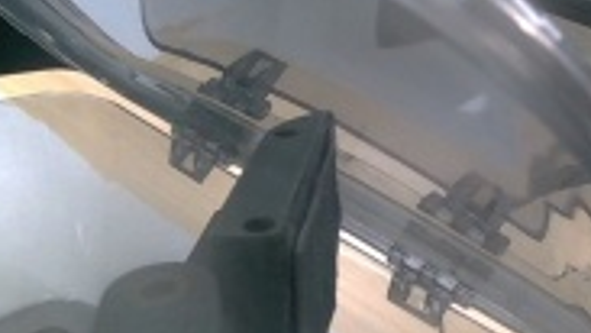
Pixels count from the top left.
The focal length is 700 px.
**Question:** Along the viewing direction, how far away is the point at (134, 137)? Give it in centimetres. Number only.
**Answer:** 28.8

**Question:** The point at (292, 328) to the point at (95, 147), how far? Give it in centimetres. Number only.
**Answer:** 24.3

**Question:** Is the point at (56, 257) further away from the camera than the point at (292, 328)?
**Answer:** Yep

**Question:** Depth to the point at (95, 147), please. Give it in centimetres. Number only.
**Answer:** 30.2

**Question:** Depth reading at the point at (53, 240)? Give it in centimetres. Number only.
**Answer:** 31.8

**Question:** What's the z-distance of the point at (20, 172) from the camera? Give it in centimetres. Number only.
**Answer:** 29.4

